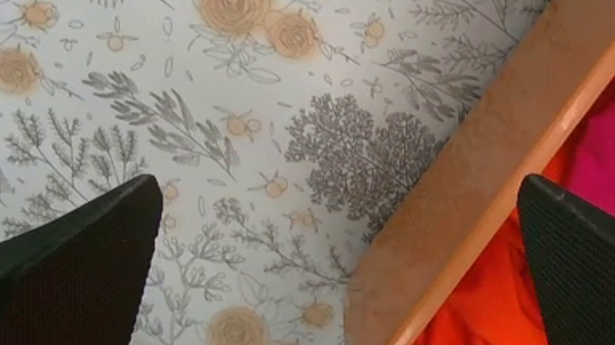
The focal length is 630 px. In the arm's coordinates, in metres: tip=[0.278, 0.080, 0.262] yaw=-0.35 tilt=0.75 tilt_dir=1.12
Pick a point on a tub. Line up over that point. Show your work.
Tub: at (503, 139)
Spot straight below the gripper: (309, 85)
Error right in the image ≈ 0.084 m
Error up in the image ≈ -0.013 m
Image right, in the arm's axes = (cos(yaw), sin(yaw)) = (cos(-0.35), sin(-0.35)) = (0.939, -0.343)
Image up, in the arm's axes = (-sin(yaw), cos(yaw)) = (0.343, 0.939)
Move = error right × image right + error up × image up = 0.084 × (0.939, -0.343) + (-0.013) × (0.343, 0.939) = (0.074, -0.041) m
Target = tip + move = (0.278, 0.080) + (0.074, -0.041) = (0.352, 0.039) m
Distance to move = √(0.074² + (-0.041)²) = 0.085 m
Already lined up (within 0.02 m)? 0.085 ≥ 0.02, so no
